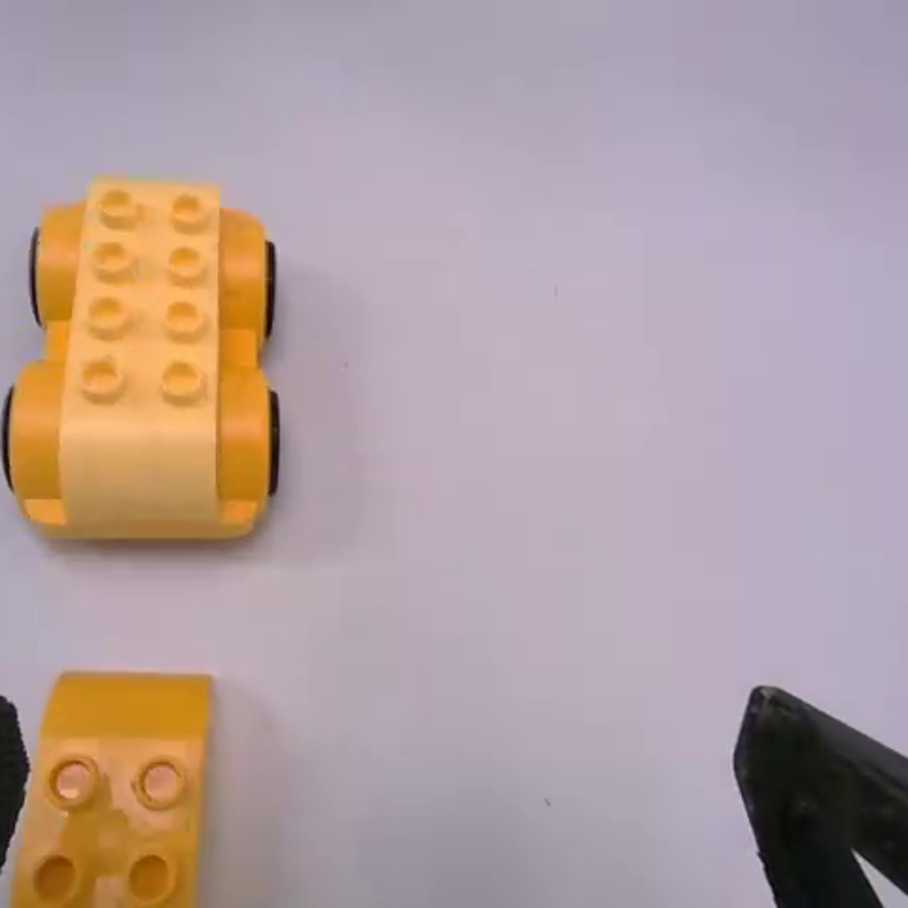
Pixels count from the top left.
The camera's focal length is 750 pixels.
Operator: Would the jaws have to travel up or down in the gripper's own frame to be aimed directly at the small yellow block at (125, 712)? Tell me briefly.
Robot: Shift down.
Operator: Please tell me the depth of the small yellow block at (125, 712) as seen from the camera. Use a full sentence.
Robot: The small yellow block at (125, 712) sits 147 millimetres from the camera.
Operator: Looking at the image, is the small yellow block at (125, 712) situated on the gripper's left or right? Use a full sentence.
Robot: In this image, the small yellow block at (125, 712) sits on the gripper's left.
